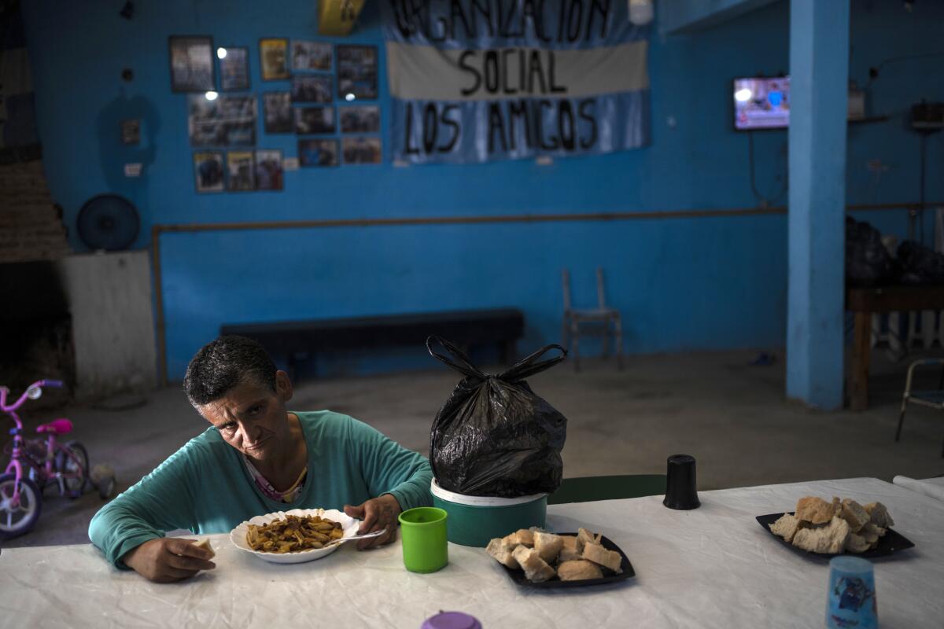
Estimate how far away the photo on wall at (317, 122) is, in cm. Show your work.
Edges: (294, 120), (335, 120)
Physical size: about 33.4 cm
Size in the image = 335 - 294 = 41 px
Focal length: about 810 px
Distance = focal length * physical size / size in the image = 810 * 33.4 / 41 = 659.9 cm
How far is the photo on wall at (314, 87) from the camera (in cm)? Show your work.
Edges: (290, 89), (333, 89)
Physical size: about 34.5 cm
Size in the image = 333 - 290 = 43 px
Distance = focal length * physical size / size in the image = 810 * 34.5 / 43 = 649.9 cm
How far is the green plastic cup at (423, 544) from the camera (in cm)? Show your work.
Edges: (423, 507), (423, 573)
Physical size: about 12.1 cm
Size in the image = 573 - 507 = 66 px
Distance = focal length * physical size / size in the image = 810 * 12.1 / 66 = 148.5 cm
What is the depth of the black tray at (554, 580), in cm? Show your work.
Edges: (517, 585), (624, 552)
Physical size: about 19.3 cm
Size in the image = sqrt((624 - 517)^2 + (585 - 552)^2) = 112 px
Distance = focal length * physical size / size in the image = 810 * 19.3 / 112 = 139.6 cm
